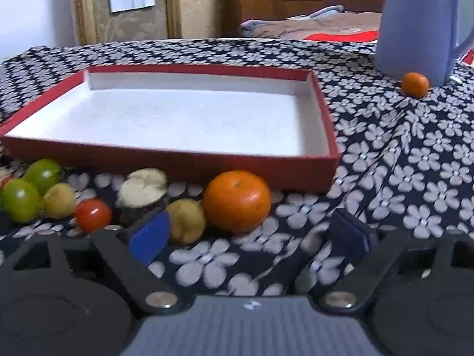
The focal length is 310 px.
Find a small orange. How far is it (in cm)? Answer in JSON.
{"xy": [415, 83], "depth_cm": 39.5}
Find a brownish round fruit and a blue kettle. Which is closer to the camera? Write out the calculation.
Brownish round fruit: at (186, 220), depth ≈ 18.2 cm
Blue kettle: at (424, 17), depth ≈ 41.9 cm
Comparison: 18.2 < 41.9
Closer: brownish round fruit
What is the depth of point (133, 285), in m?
0.060
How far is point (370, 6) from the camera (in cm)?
187.0
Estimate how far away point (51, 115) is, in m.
0.319
